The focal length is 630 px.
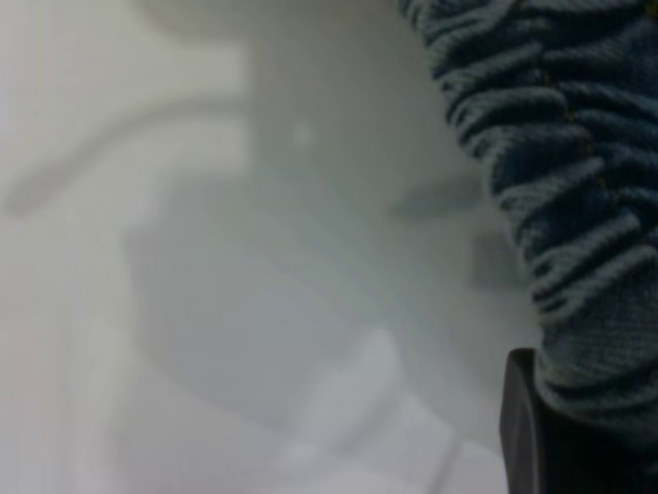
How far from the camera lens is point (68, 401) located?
0.202 meters

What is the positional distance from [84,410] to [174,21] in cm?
12.4

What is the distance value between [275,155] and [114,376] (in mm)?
87

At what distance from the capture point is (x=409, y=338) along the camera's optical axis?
216mm

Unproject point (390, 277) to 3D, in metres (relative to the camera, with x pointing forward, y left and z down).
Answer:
(0.210, -0.018, 0.008)

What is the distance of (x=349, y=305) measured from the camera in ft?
0.689

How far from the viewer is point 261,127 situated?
0.635ft

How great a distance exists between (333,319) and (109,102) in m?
0.096

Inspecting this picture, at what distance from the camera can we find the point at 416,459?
22.7 cm

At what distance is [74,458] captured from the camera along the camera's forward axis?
207 mm

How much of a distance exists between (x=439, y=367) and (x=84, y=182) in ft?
0.428

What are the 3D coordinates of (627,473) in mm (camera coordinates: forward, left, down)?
(93, -43, 32)

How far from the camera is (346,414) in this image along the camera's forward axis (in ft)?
0.717

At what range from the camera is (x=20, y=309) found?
192mm
